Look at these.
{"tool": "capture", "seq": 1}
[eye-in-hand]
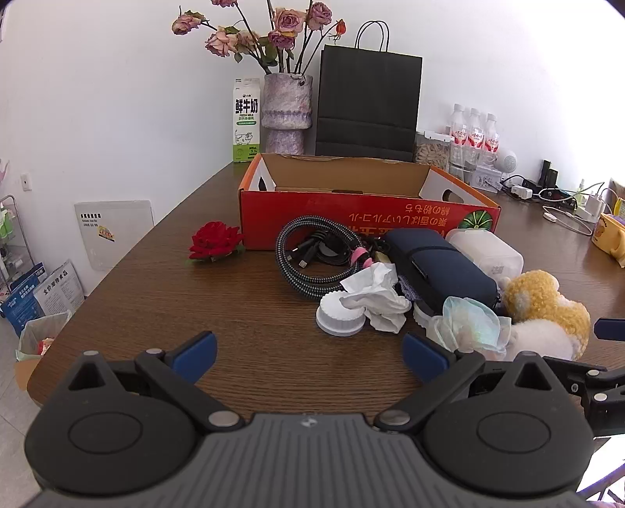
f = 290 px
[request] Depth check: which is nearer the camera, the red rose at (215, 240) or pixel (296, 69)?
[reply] When the red rose at (215, 240) and pixel (296, 69) are compared by distance to the camera, the closer is the red rose at (215, 240).
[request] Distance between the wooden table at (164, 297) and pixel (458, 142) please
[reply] The wooden table at (164, 297) and pixel (458, 142) sit about 31.9 inches from each other.
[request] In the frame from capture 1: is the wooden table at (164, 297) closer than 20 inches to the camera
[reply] yep
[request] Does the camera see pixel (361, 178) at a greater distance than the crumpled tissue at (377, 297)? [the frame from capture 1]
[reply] yep
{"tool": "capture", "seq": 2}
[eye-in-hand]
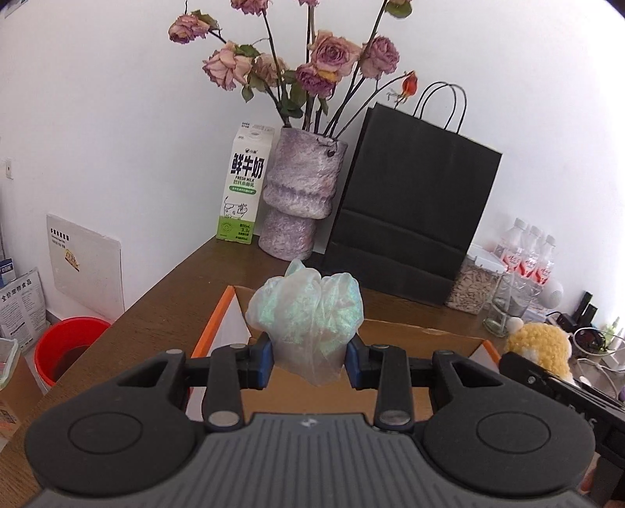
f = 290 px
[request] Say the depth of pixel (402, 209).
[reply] Along the camera's viewing axis, pixel (402, 209) is 19.4 inches out.
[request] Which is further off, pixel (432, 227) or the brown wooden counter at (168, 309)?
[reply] Of pixel (432, 227) and the brown wooden counter at (168, 309), the more remote from the camera is pixel (432, 227).
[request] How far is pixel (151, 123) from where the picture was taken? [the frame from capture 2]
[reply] The depth at pixel (151, 123) is 23.0 inches.
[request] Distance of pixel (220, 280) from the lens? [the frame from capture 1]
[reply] The camera sees pixel (220, 280) at a depth of 11.0 inches.
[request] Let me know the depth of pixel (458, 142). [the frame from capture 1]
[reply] Relative to the camera, pixel (458, 142) sits at a depth of 27.7 inches.
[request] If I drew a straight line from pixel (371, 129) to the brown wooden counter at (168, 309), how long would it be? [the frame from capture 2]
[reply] Measured in 3D, the distance from pixel (371, 129) to the brown wooden counter at (168, 309) is 16.5 inches.
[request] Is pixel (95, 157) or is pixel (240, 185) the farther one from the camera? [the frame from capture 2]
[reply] Between pixel (95, 157) and pixel (240, 185), the greater distance from the camera belongs to pixel (95, 157).
